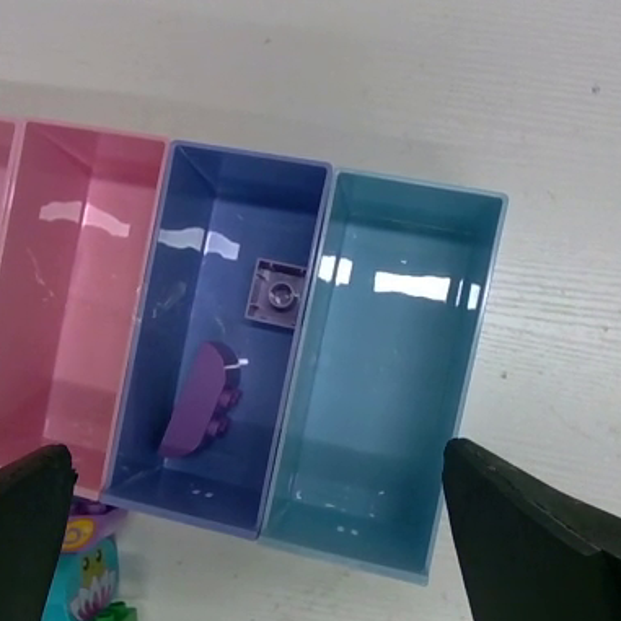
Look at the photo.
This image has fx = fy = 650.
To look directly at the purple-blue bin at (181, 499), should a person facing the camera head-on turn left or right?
Right

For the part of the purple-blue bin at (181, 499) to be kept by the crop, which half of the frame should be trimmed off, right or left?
Right

